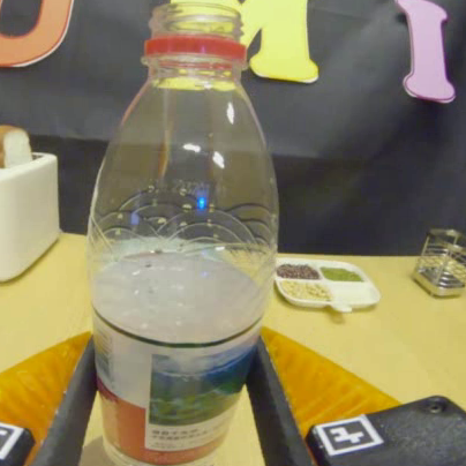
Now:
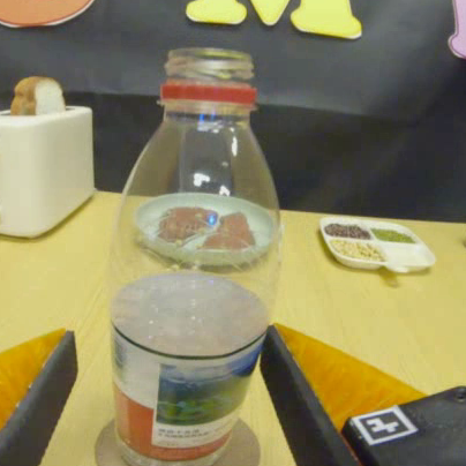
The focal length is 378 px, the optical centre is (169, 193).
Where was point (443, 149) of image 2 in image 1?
[395, 185]
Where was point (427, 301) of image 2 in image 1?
[370, 337]
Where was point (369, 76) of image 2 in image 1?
[323, 119]
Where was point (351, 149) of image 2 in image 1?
[303, 189]
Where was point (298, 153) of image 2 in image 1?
hidden
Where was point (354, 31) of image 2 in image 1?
[311, 75]
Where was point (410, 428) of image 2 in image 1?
on the gripper
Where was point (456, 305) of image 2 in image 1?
[399, 338]
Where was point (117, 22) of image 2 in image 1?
[82, 65]
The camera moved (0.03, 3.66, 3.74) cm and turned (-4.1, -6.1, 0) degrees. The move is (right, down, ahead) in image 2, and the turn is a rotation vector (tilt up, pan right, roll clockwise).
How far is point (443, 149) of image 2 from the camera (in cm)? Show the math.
Match in image 1: (395, 185)
Lens distortion: too large to triangulate
Depth: about 65.8 cm
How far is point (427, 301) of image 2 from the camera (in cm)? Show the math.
Match in image 1: (370, 337)
Lens distortion: too large to triangulate
Depth: about 33.2 cm
